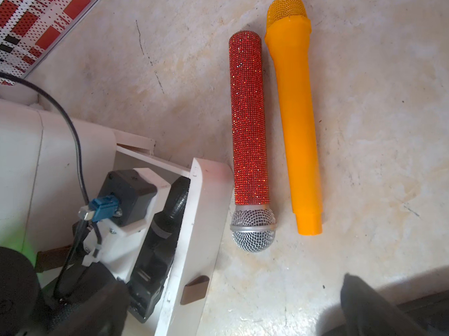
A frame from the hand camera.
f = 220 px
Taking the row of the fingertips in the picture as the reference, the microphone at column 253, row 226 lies above it.
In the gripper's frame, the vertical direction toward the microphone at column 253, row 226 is down.
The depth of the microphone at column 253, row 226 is 22.8 cm.
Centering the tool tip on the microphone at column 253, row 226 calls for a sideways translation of 2.0 cm right.
